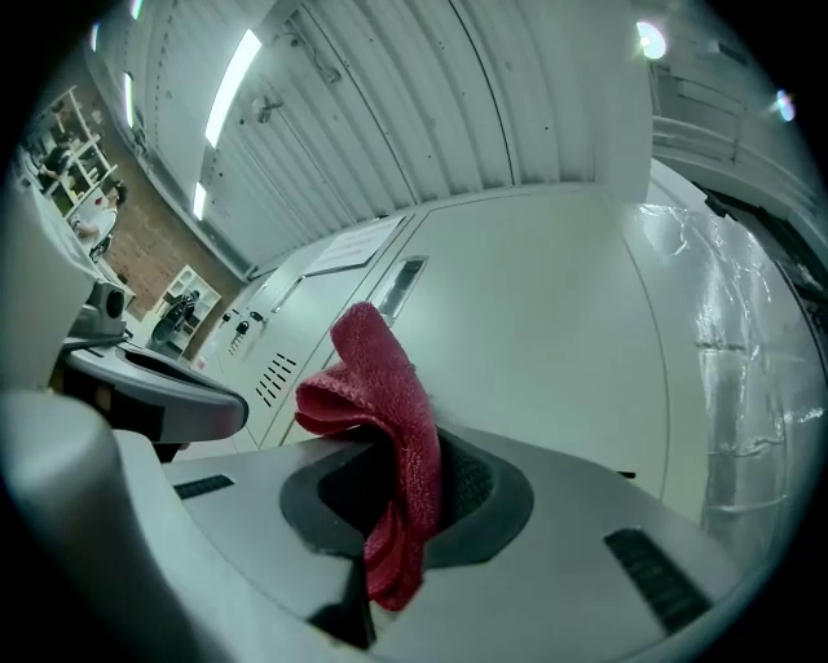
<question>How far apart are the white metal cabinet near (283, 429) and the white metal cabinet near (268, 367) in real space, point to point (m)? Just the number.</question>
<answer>0.116</answer>
